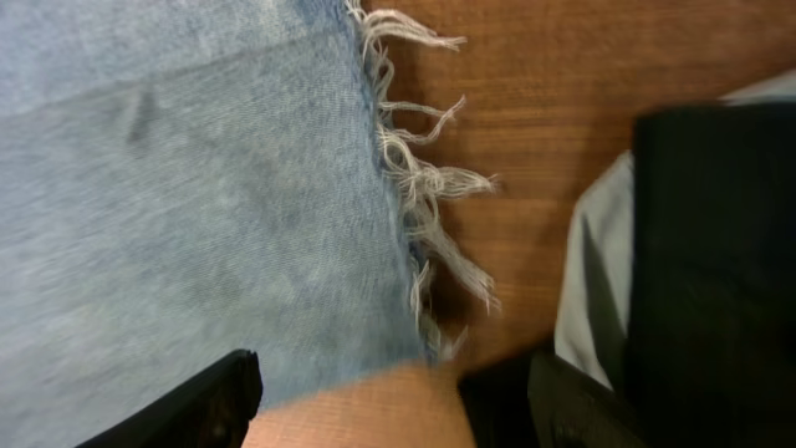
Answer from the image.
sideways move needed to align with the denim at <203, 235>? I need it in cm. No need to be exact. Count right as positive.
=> -7
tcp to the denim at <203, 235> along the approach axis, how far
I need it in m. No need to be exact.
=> 0.06
